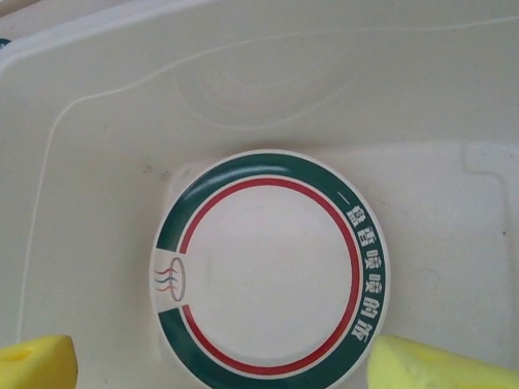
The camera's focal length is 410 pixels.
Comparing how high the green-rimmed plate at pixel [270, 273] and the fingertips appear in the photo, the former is higher.
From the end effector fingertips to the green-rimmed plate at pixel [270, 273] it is 214 millimeters.
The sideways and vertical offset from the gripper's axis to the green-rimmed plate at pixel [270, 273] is 37 millimeters right and 106 millimeters down.
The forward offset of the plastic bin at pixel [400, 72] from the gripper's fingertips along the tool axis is 149 millimeters.
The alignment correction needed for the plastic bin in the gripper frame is 92 millimeters right and 43 millimeters up.
